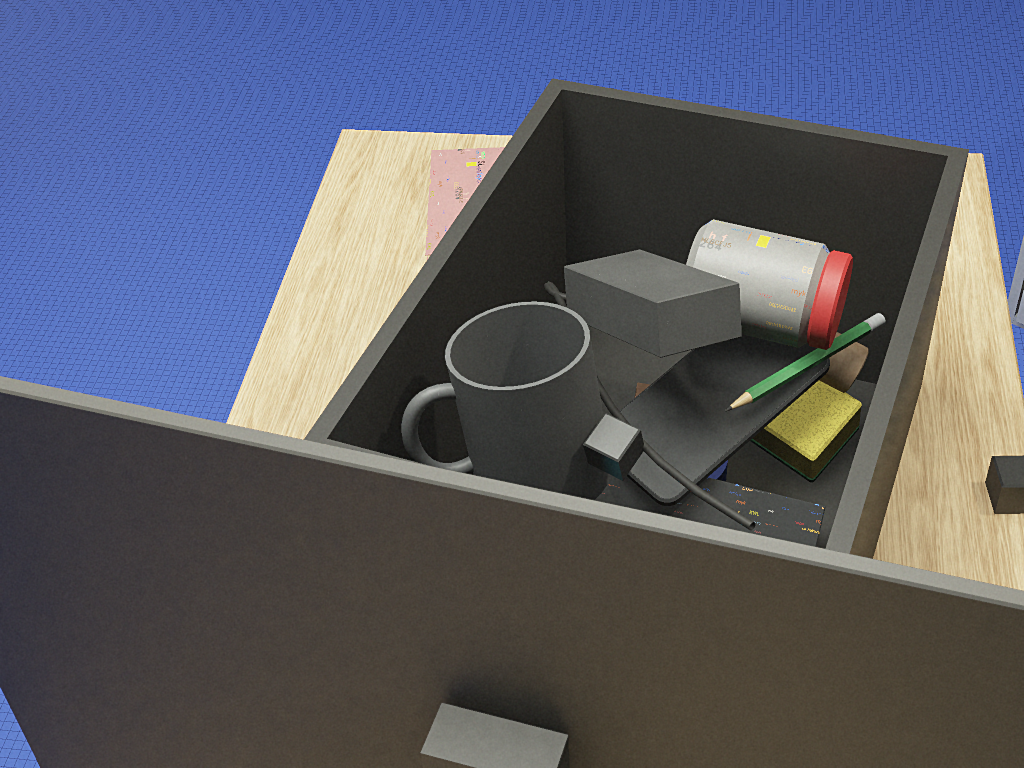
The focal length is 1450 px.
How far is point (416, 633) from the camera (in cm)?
57.8
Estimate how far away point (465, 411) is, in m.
0.853
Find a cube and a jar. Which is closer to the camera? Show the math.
Cube: pixel (614, 446), depth ≈ 84.7 cm
Jar: pixel (777, 281), depth ≈ 94.7 cm
Comparison: 84.7 < 94.7
Closer: cube
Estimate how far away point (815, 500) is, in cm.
104.3
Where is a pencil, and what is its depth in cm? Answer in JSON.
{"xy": [808, 361], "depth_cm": 97.9}
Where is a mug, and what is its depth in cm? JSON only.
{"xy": [521, 417], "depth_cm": 83.3}
